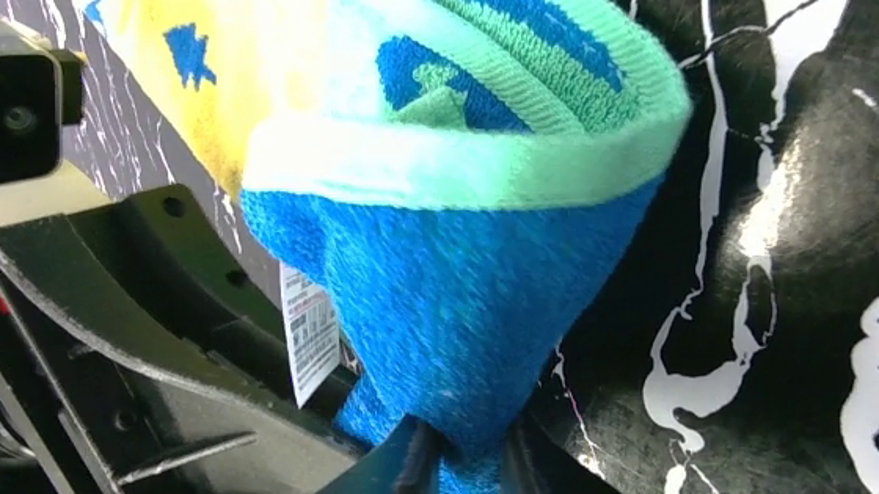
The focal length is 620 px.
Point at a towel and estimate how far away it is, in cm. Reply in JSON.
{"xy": [408, 149], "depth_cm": 9.0}
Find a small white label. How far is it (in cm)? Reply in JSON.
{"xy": [306, 308], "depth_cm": 15.2}
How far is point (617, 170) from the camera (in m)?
0.094
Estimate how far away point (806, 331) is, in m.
0.106
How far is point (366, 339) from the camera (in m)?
0.115
